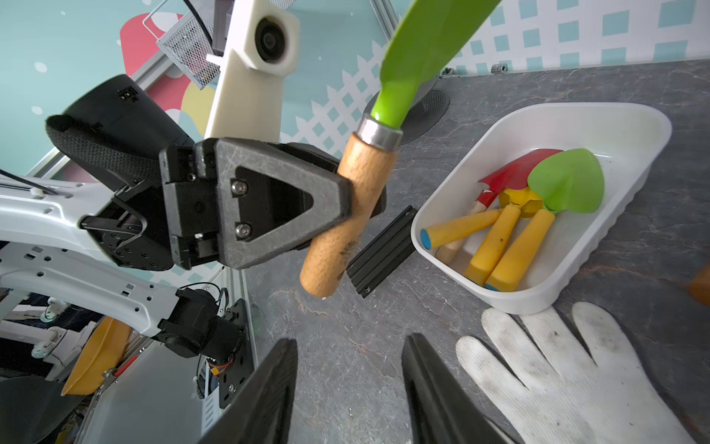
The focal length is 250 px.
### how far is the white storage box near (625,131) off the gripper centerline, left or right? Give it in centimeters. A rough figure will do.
30 centimeters to the right.

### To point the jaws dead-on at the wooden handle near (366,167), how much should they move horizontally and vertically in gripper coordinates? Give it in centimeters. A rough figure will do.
1 centimeter to the right and 6 centimeters up.

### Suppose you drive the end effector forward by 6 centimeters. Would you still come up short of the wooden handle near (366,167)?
Nope.

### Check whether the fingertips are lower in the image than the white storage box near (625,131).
Yep.

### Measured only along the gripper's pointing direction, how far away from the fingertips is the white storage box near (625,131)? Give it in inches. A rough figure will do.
9 inches.

